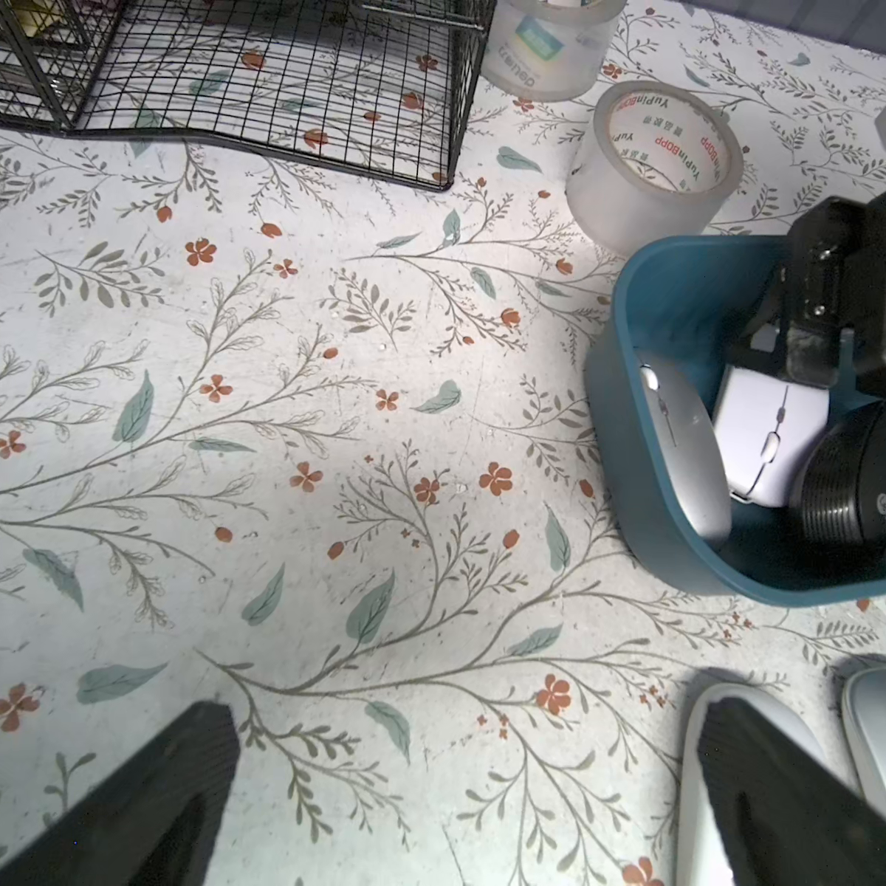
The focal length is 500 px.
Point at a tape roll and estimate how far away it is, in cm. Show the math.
Location: (656, 124)
Endpoints: (618, 254), (690, 95)
Size in pixels = sqrt((690 - 618)^2 + (254 - 95)^2) = 175 px
True size: about 10.5 cm
Distance from the camera = focal length * true size / size in pixels = 500 * 10.5 / 175 = 30.0 cm
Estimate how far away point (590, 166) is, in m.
0.297
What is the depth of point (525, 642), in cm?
22.6
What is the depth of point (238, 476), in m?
0.231
